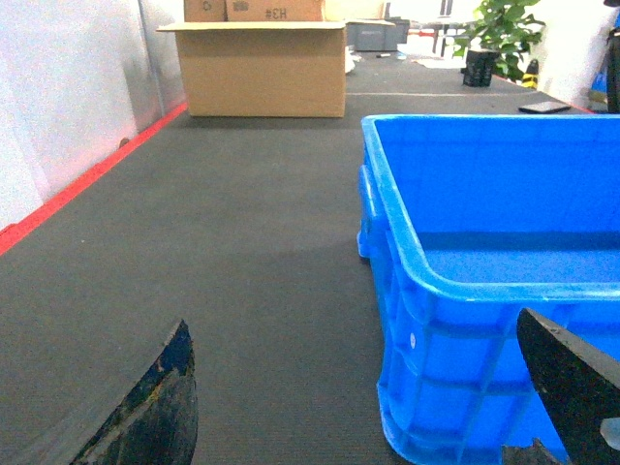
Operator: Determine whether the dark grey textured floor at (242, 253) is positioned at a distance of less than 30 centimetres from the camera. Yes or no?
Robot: no
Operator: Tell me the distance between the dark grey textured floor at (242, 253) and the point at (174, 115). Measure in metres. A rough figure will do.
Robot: about 0.82 metres
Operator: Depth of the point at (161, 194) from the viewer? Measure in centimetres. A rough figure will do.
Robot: about 70 centimetres
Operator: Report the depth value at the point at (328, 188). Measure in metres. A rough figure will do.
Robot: about 0.72 metres
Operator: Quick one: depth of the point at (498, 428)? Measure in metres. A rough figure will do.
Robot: about 0.26 metres
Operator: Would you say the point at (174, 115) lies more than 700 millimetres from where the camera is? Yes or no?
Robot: yes
